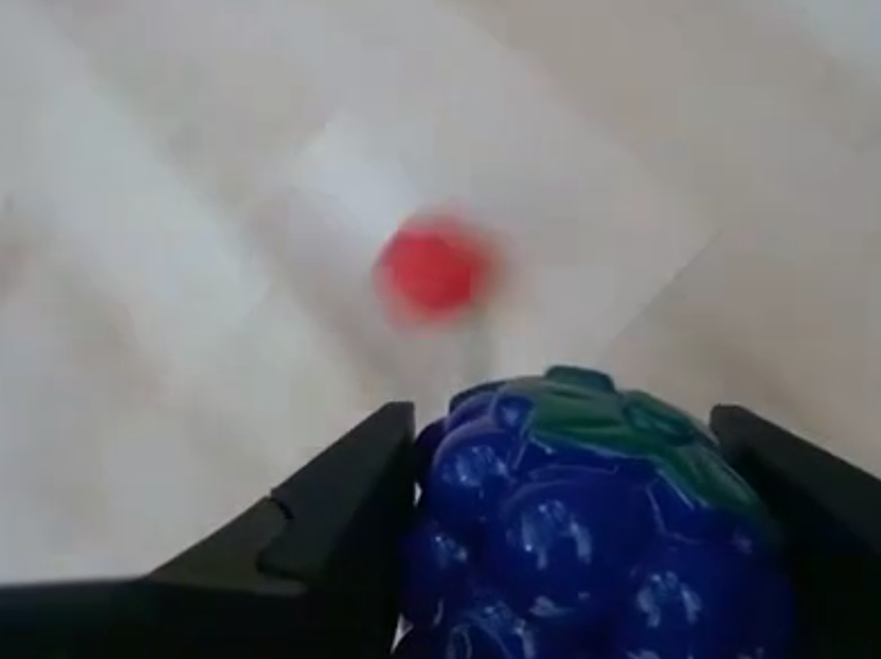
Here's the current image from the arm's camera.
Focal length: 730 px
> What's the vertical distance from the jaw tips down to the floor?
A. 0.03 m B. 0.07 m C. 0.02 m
B
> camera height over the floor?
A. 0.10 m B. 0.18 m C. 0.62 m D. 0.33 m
B
